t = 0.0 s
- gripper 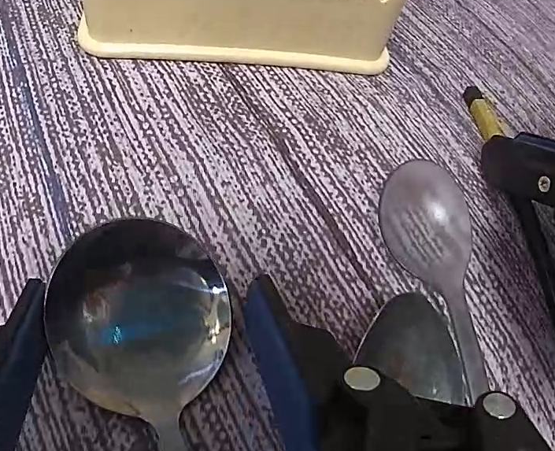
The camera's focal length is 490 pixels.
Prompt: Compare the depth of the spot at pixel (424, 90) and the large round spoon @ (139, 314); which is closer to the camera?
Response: The large round spoon @ (139, 314)

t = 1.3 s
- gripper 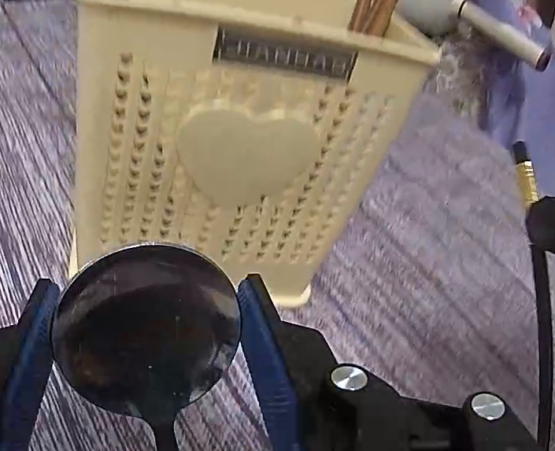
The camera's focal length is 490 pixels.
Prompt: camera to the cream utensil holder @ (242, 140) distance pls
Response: Approximately 0.179 m

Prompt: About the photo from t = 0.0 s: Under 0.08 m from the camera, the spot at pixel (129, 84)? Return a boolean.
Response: False

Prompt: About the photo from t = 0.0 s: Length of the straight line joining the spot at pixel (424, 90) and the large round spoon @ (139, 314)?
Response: Approximately 0.153 m

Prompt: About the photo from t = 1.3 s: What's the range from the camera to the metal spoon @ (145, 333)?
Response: Approximately 0.104 m

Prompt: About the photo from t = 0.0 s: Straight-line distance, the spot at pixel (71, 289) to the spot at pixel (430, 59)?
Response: Approximately 0.187 m

